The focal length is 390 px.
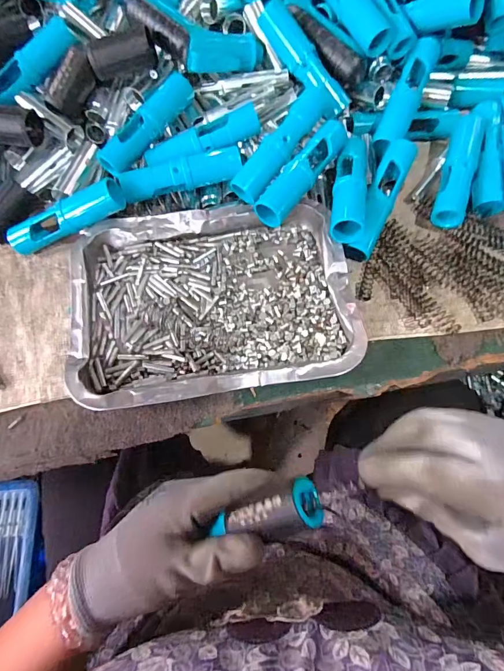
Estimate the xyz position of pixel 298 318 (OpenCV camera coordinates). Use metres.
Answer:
(0.043, -0.016, 0.360)

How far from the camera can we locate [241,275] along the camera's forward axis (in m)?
0.38

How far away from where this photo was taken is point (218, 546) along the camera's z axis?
249 millimetres

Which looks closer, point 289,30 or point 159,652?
point 159,652

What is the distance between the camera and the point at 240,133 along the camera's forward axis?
0.39 metres

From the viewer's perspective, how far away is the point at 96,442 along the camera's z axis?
33.4 cm

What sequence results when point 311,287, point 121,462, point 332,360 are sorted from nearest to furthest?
point 332,360
point 311,287
point 121,462

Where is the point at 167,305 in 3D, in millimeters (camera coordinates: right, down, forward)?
(-81, -29, 372)

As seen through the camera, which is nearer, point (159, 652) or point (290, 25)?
point (159, 652)

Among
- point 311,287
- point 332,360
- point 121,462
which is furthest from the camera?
point 121,462

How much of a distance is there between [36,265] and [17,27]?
9.89 inches

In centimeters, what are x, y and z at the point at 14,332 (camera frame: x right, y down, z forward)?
(-22.8, -0.3, 37.3)

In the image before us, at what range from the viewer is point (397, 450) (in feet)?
0.70

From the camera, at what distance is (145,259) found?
1.259 ft

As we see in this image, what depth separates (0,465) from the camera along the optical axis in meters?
0.34

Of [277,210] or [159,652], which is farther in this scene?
[277,210]

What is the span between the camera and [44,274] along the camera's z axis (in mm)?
396

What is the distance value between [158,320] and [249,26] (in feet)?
1.08

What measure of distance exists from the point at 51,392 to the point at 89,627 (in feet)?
0.59

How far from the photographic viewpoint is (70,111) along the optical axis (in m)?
0.41

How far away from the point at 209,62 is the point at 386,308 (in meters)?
0.30

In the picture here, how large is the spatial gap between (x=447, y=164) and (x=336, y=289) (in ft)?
0.61

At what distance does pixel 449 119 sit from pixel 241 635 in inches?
20.09
